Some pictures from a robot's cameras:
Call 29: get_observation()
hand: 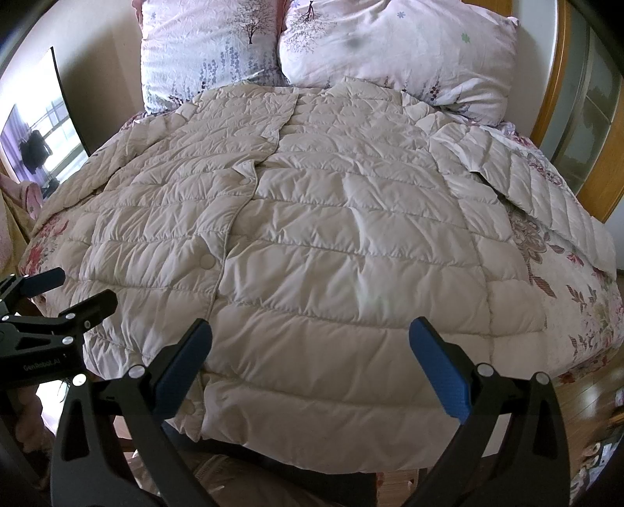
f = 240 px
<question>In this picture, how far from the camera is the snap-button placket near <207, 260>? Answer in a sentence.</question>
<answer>Along the camera's viewing axis, the snap-button placket near <207, 260> is 15 centimetres out.</answer>
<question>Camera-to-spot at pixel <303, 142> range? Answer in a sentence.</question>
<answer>The camera depth at the spot at pixel <303, 142> is 25 centimetres.</answer>
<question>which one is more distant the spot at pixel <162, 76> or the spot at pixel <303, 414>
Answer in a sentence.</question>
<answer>Of the spot at pixel <162, 76> and the spot at pixel <303, 414>, the one sitting further away is the spot at pixel <162, 76>.</answer>
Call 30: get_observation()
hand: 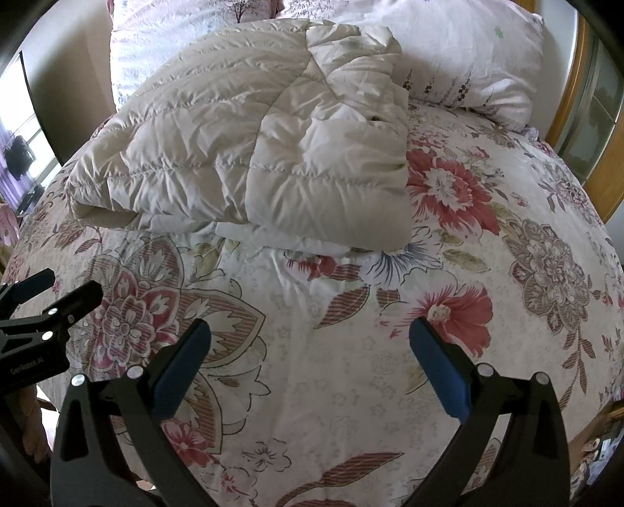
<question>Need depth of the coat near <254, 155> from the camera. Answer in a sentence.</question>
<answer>The distance from the camera to the coat near <254, 155> is 11 centimetres.</answer>
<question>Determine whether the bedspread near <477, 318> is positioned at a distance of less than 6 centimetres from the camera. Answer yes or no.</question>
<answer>no</answer>
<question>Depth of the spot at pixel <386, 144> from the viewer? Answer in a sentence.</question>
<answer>The spot at pixel <386, 144> lies at roughly 12 centimetres from the camera.</answer>
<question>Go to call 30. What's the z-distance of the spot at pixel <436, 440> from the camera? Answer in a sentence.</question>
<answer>Looking through the camera, the spot at pixel <436, 440> is about 9 centimetres away.</answer>
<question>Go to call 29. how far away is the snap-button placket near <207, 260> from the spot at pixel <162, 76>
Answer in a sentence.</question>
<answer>The direct distance between the spot at pixel <162, 76> and the snap-button placket near <207, 260> works out to 57 centimetres.</answer>
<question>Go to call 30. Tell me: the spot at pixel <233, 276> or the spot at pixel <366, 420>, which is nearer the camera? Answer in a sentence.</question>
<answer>Checking the spot at pixel <233, 276> against the spot at pixel <366, 420>, the one with less depth is the spot at pixel <366, 420>.</answer>
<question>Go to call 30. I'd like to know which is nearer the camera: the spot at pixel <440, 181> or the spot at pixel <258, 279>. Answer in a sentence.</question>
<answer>Between the spot at pixel <440, 181> and the spot at pixel <258, 279>, the one more in the foreground is the spot at pixel <258, 279>.</answer>
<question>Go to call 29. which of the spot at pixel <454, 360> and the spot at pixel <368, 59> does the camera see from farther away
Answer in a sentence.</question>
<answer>Out of the spot at pixel <454, 360> and the spot at pixel <368, 59>, the one further from the camera is the spot at pixel <368, 59>.</answer>
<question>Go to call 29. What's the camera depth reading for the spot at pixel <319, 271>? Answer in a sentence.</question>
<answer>In camera coordinates, the spot at pixel <319, 271> has a depth of 14 centimetres.</answer>
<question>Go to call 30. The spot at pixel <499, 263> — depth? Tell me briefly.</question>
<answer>The depth of the spot at pixel <499, 263> is 16 centimetres.</answer>
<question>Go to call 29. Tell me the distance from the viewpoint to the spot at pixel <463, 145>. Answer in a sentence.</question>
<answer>The distance between the lens and the spot at pixel <463, 145> is 25 centimetres.</answer>
